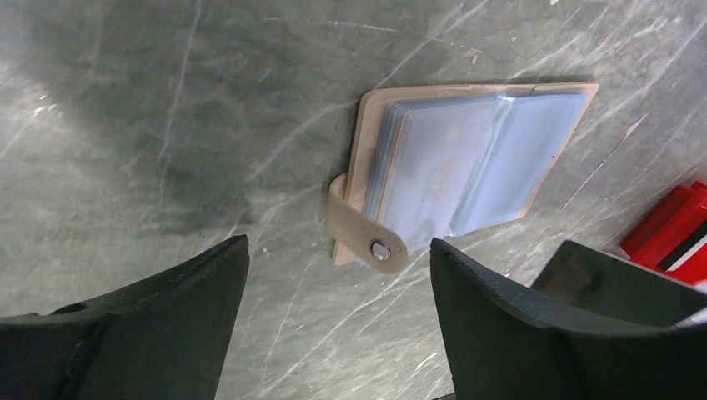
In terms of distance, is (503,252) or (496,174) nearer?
(496,174)

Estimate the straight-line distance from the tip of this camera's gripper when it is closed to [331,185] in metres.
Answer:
0.032

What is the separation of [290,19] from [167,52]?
1.55 inches

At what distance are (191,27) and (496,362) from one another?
0.122 m

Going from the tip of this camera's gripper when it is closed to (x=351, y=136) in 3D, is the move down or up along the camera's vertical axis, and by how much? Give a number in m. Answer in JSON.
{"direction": "up", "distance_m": 0.046}

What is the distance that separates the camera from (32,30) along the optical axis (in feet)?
0.299

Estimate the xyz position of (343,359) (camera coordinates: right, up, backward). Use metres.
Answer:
(-0.008, -0.131, -0.298)

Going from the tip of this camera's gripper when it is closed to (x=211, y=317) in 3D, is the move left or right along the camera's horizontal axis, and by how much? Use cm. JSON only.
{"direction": "left", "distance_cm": 3.7}

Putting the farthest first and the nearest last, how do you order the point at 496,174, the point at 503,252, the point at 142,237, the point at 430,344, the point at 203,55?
the point at 430,344
the point at 503,252
the point at 496,174
the point at 142,237
the point at 203,55

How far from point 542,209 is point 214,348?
273 millimetres

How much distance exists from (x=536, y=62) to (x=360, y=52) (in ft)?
0.343

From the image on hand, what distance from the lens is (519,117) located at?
18.7cm

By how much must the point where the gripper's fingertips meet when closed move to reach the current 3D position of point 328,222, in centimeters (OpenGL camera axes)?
(-0.5, 0.8, -1.9)

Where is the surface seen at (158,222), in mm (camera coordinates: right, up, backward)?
(-77, -8, -142)

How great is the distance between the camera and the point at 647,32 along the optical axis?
0.211 metres

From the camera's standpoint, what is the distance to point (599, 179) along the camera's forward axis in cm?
31.2

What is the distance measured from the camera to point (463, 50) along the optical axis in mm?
157

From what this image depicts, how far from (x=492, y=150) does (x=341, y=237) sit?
9.7 cm

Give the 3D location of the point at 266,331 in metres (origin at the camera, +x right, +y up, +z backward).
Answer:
(-0.053, -0.080, -0.222)

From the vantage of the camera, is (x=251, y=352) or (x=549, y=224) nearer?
(x=251, y=352)

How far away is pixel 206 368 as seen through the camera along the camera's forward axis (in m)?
0.107

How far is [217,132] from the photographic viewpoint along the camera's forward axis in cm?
13.0

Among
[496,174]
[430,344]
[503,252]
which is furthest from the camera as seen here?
[430,344]

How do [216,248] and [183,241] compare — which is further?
[183,241]

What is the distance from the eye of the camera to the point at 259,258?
7.09 inches

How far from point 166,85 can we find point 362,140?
0.077m

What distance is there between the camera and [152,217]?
0.457ft
